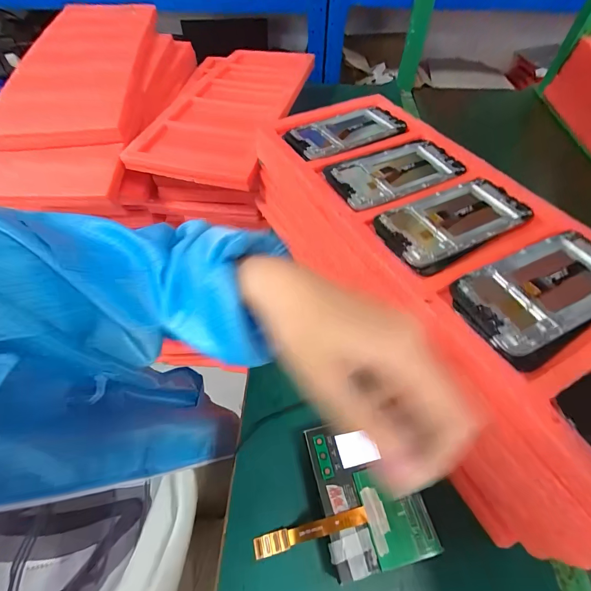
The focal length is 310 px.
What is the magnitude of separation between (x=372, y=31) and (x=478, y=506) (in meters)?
2.296

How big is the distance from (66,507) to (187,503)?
22.1 centimetres

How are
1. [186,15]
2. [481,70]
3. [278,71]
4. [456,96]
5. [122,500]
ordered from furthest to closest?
[481,70], [186,15], [456,96], [278,71], [122,500]

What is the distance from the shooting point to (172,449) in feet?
1.190

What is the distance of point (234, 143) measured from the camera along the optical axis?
530mm

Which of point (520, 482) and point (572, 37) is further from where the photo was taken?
point (572, 37)

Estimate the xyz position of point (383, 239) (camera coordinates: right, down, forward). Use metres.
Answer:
(0.085, -0.054, 0.294)

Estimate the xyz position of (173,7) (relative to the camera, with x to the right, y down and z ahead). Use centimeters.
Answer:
(-59.2, -140.0, 148.5)

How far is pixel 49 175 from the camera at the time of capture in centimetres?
53.5

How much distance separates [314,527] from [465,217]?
33.5 centimetres

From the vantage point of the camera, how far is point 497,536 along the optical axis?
0.287m

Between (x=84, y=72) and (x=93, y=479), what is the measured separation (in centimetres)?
71.2

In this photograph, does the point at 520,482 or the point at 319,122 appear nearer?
the point at 520,482

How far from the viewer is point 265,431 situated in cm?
35.2

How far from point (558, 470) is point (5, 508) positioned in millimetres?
352

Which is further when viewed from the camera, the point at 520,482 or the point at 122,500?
the point at 122,500

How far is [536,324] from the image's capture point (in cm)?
23.6

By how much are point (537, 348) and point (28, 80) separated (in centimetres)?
89.7

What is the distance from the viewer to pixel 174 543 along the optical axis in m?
0.393

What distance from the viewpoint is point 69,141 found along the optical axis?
0.495 m

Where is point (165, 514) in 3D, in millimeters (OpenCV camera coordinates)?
(-169, 284, 396)

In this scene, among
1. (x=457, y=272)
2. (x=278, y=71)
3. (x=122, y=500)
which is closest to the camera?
(x=457, y=272)

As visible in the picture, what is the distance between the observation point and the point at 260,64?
0.748 m
